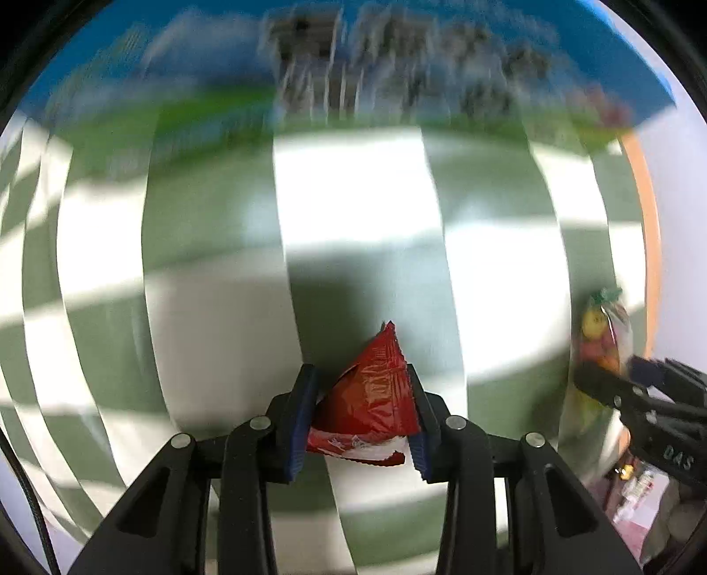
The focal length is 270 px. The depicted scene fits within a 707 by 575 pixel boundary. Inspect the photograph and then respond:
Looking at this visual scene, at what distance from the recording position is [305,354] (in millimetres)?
114

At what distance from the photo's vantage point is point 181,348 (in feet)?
0.354

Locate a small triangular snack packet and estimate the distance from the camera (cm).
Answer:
[370,404], 8.6 cm

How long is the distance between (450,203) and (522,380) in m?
0.098

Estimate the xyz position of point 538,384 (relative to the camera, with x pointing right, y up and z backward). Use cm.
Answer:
(9.9, -4.4, -12.5)

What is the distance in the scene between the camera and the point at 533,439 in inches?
2.38

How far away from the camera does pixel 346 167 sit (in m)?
0.111

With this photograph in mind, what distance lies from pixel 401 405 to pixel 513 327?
3.04 inches

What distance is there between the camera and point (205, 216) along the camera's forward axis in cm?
10.6

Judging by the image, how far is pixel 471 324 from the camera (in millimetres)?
120

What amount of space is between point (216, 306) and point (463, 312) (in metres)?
0.112

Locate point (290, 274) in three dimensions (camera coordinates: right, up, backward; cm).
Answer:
(-3.0, 1.3, -11.2)

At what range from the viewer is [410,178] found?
0.115 meters

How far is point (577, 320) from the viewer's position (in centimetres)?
12.7

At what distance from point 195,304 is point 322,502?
0.391 feet
